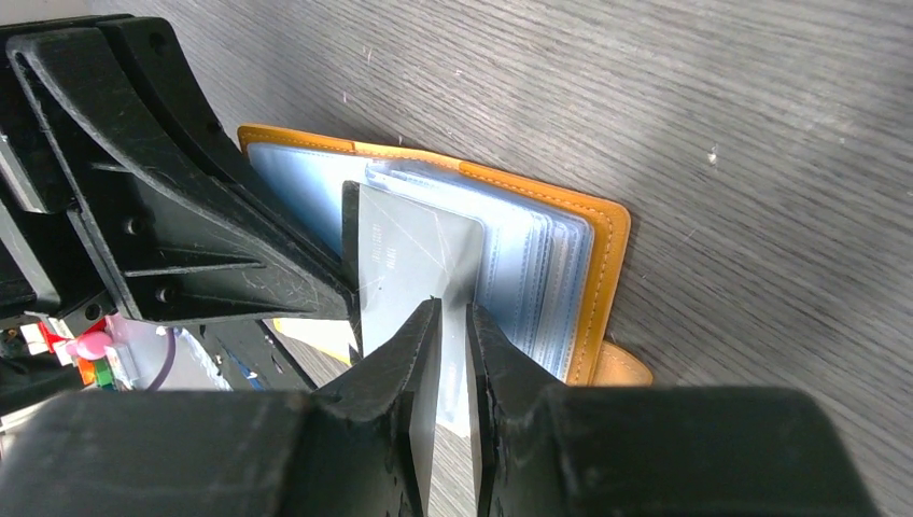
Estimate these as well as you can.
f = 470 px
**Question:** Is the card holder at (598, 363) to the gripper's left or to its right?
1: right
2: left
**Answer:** 1: right

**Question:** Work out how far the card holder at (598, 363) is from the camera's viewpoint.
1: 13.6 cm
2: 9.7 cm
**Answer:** 1: 13.6 cm

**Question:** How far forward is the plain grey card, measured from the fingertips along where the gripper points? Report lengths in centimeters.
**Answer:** 2.0 cm.

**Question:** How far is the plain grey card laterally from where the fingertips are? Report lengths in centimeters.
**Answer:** Left: 1.0 cm.

